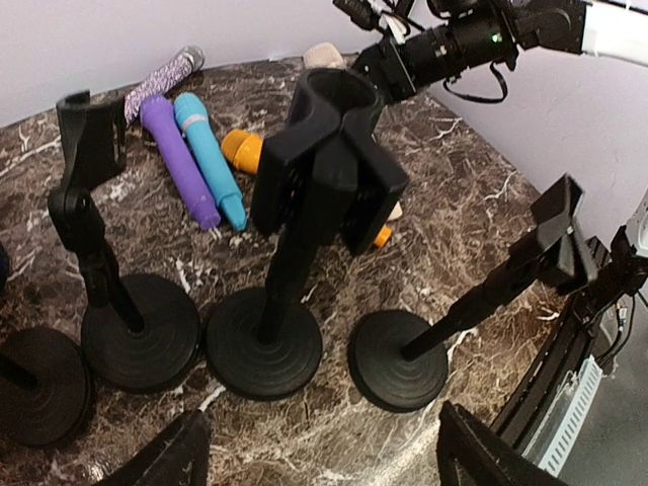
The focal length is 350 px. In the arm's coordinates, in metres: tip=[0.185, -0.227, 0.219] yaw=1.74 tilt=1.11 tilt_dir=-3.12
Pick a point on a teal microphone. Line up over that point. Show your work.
Teal microphone: at (208, 152)
Going straight down, the gripper lands at: (253, 458)
Gap right in the picture ≈ -0.090 m
Gap up in the picture ≈ 0.316 m
Picture right, in the arm's axes = (cos(yaw), sin(yaw)) = (cos(1.74), sin(1.74)) = (-0.168, 0.986)
Picture up, in the arm's axes = (-sin(yaw), cos(yaw)) = (-0.986, -0.168)
Move = gap right × picture right + gap up × picture up = -0.090 × (-0.168, 0.986) + 0.316 × (-0.986, -0.168) = (-0.296, -0.142) m
New position = tip + move = (0.185, -0.227) + (-0.296, -0.142) = (-0.111, -0.369) m
Distance to move = √((-0.296)² + (-0.142)²) = 0.328 m
Lined up before the move (within 0.02 m)? 0.328 ≥ 0.02, so no
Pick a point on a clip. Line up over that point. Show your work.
Clip: at (324, 152)
Going straight down, the gripper lands at: (253, 458)
Gap right in the picture ≈ -0.008 m (measured in the arm's xy plane; from this camera angle, the point appears right of the landing spot)
Gap up in the picture ≈ 0.086 m
Picture right, in the arm's axes = (cos(yaw), sin(yaw)) = (cos(1.74), sin(1.74)) = (-0.168, 0.986)
Picture up, in the arm's axes = (-sin(yaw), cos(yaw)) = (-0.986, -0.168)
Move = gap right × picture right + gap up × picture up = -0.008 × (-0.168, 0.986) + 0.086 × (-0.986, -0.168) = (-0.083, -0.022) m
New position = tip + move = (0.185, -0.227) + (-0.083, -0.022) = (0.102, -0.249) m
Distance to move = √((-0.083)² + (-0.022)²) = 0.086 m
Lined up before the move (within 0.02 m)? 0.086 ≥ 0.02, so no
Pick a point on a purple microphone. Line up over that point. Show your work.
Purple microphone: at (178, 152)
Going straight down, the gripper lands at: (253, 458)
Gap right in the picture ≈ -0.124 m
Gap up in the picture ≈ 0.307 m
Picture right, in the arm's axes = (cos(yaw), sin(yaw)) = (cos(1.74), sin(1.74)) = (-0.168, 0.986)
Picture up, in the arm's axes = (-sin(yaw), cos(yaw)) = (-0.986, -0.168)
Move = gap right × picture right + gap up × picture up = -0.124 × (-0.168, 0.986) + 0.307 × (-0.986, -0.168) = (-0.282, -0.174) m
New position = tip + move = (0.185, -0.227) + (-0.282, -0.174) = (-0.097, -0.401) m
Distance to move = √((-0.282)² + (-0.174)²) = 0.331 m
Lined up before the move (within 0.02 m)? 0.331 ≥ 0.02, so no
